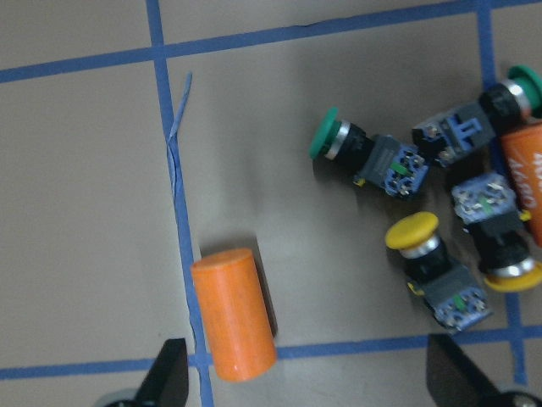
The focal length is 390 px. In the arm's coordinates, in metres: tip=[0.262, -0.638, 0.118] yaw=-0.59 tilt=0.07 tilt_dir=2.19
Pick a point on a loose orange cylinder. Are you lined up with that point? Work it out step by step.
Loose orange cylinder: at (233, 314)
Going straight down, the gripper lands at: (302, 268)
Gap right in the picture ~ -0.047 m
Gap up in the picture ~ -0.025 m
Picture right, in the arm's axes = (cos(yaw), sin(yaw)) = (cos(-0.59), sin(-0.59)) = (0.831, -0.556)
Picture up, in the arm's axes = (-sin(yaw), cos(yaw)) = (0.556, 0.831)
Move = gap right * picture right + gap up * picture up = -0.047 * (0.831, -0.556) + (-0.025) * (0.556, 0.831) = (-0.053, 0.005) m
Goal = tip + move = (0.262, -0.638) + (-0.053, 0.005) = (0.209, -0.633) m
Length of the move = sqrt((-0.053)**2 + 0.005**2) = 0.053 m
Lined up (within 0.02 m)? 0.053 >= 0.02, so no
